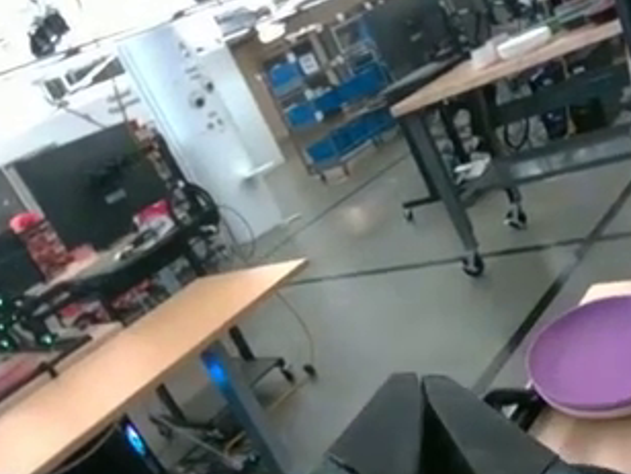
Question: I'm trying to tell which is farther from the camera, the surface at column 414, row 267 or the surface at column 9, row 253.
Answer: The surface at column 414, row 267.

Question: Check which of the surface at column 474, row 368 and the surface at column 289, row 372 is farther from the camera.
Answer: The surface at column 289, row 372.

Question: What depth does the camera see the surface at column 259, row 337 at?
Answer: 3.86 meters.

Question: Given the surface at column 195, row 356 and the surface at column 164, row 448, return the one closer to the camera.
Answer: The surface at column 195, row 356.

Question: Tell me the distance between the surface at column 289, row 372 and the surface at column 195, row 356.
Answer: 1.46 meters.

